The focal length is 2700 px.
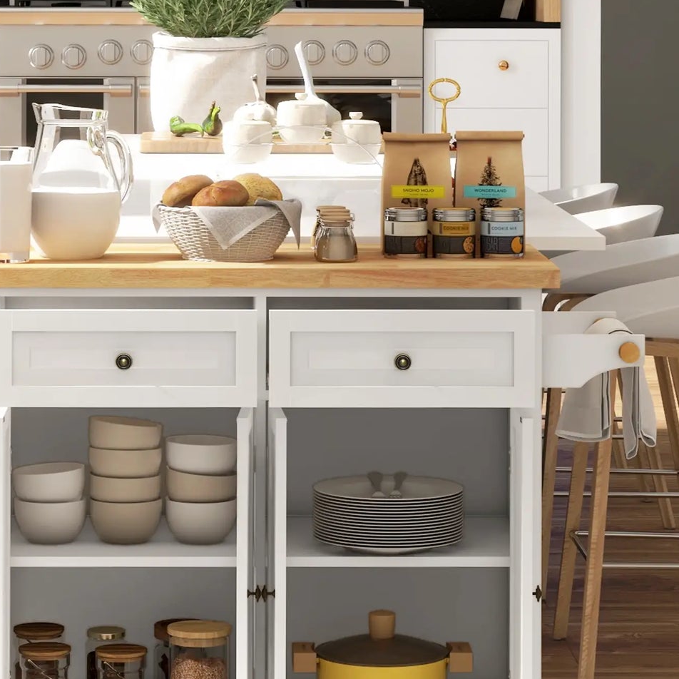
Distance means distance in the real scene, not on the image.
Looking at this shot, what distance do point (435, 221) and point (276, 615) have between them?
65cm

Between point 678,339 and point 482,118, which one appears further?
point 482,118

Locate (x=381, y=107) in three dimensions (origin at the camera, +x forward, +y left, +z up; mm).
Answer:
(11570, -181, 991)

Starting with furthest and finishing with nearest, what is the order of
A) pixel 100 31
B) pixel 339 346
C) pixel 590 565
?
pixel 100 31, pixel 590 565, pixel 339 346

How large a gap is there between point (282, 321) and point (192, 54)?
2613mm

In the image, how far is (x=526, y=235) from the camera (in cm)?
431

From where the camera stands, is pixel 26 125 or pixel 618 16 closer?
pixel 26 125

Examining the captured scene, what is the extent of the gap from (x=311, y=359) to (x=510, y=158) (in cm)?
51

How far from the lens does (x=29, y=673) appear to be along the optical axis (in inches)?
166

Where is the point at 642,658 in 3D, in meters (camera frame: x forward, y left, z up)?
(5.40, -0.61, -0.64)

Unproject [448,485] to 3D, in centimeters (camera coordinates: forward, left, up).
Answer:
(435, -18, -23)

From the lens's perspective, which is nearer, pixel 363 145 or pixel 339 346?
pixel 339 346

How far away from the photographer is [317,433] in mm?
4623

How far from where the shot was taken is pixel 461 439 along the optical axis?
4630mm

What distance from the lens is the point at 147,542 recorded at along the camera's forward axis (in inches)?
166

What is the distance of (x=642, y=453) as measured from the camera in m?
7.70

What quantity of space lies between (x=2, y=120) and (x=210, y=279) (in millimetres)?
7597

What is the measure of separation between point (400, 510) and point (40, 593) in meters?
0.73

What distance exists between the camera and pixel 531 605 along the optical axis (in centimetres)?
403

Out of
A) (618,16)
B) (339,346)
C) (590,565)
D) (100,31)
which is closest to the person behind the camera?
(339,346)

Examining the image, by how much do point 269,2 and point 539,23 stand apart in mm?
5229

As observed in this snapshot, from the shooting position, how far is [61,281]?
3.92 meters

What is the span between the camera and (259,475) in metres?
4.30
